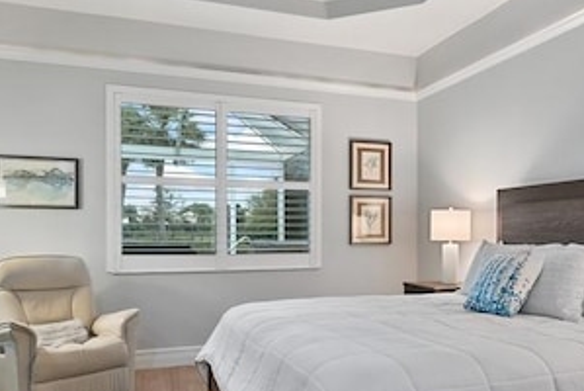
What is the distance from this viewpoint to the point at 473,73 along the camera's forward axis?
4.75 meters

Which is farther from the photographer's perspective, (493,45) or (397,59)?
(397,59)

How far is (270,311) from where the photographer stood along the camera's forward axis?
9.40 ft

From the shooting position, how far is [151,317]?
4.90 meters

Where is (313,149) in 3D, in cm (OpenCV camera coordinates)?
(23, -41, 538)

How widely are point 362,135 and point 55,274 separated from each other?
9.51 feet

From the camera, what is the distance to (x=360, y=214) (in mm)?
5478

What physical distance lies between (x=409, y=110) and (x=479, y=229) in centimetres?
161

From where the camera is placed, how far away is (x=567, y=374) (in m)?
1.79

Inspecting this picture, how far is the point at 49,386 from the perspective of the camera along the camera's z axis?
3.48m

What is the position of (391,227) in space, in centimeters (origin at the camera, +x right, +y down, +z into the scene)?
(101, 33, 555)

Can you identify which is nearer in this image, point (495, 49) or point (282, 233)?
point (495, 49)

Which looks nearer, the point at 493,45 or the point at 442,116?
the point at 493,45

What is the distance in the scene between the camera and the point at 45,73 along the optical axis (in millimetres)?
4848

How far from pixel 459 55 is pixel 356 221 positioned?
177 centimetres

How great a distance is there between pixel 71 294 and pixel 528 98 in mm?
3625

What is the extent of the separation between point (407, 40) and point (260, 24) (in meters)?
1.30

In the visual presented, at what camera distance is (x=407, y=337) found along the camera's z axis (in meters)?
2.13

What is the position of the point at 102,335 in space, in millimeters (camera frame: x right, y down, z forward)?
(-1240, 950, 3972)

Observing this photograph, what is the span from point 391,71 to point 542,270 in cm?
318

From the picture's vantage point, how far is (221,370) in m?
2.71
